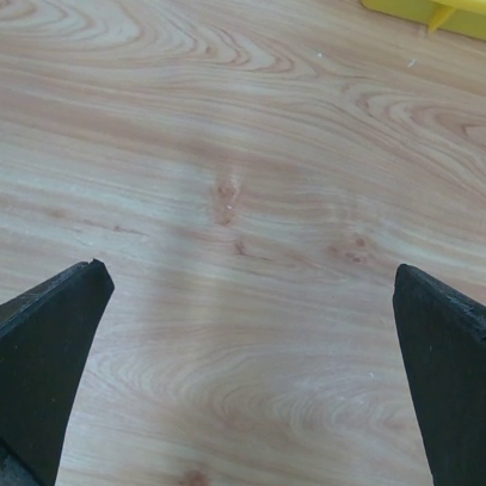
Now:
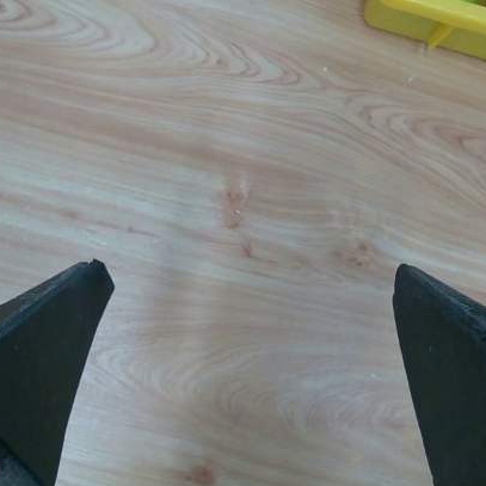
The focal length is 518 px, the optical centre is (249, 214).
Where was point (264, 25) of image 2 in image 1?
[255, 10]
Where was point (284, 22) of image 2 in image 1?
[276, 6]
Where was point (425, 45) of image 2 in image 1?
[426, 28]
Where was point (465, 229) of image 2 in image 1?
[468, 222]
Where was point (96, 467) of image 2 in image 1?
[86, 473]
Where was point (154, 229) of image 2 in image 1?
[142, 228]
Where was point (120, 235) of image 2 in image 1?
[106, 234]
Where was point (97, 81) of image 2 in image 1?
[80, 73]
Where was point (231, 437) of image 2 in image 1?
[225, 441]
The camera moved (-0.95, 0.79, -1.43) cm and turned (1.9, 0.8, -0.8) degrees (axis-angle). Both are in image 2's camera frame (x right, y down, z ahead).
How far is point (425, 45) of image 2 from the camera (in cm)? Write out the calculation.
In image 1: (426, 28)
Lens distortion: small
Without the rotation = (426, 28) rotated by (-1.9, -0.8, 0.8) degrees = (418, 50)
Parallax in x = 418 - 425 = -7 px, too small to triangulate
Estimated depth: about 37.7 cm
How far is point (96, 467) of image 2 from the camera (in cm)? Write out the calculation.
In image 1: (86, 473)
Lens distortion: small
Without the rotation = (86, 473) rotated by (-1.9, -0.8, 0.8) degrees = (71, 494)
Parallax in y = 494 - 467 = 27 px
Pixels from centre = 494 - 214 = 280 px
Depth = (focal length * move down - pixels from centre * move ahead) / parallax = (518 * 0.79 - 280 * (-1.43)) / 27 = (409.22 - (-400.4)) / 27 = 809.62 / 27 = 30.0 cm
